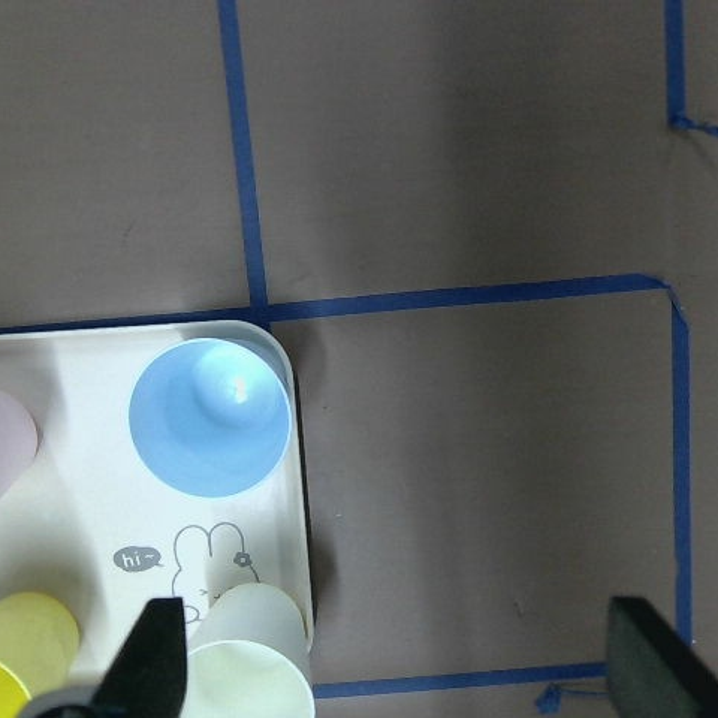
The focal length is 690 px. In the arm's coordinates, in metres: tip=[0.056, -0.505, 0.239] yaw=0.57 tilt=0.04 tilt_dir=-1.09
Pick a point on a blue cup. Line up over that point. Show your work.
Blue cup: pixel (211, 415)
Going straight down, the gripper lands at: (372, 400)
Error right in the picture: about -0.093 m
Error up in the picture: about -0.006 m
Picture right, in the arm's axes = (cos(yaw), sin(yaw)) = (cos(0.57), sin(0.57)) = (0.842, 0.540)
Picture up, in the arm's axes = (-sin(yaw), cos(yaw)) = (-0.540, 0.842)
Move = error right * picture right + error up * picture up = -0.093 * (0.842, 0.540) + (-0.006) * (-0.540, 0.842) = (-0.075, -0.055) m
Goal = tip + move = (0.056, -0.505) + (-0.075, -0.055) = (-0.019, -0.560) m
Length of the move = sqrt((-0.075)^2 + (-0.055)^2) = 0.093 m
Lined up to begin with (within 0.02 m)? 0.093 >= 0.02, so no
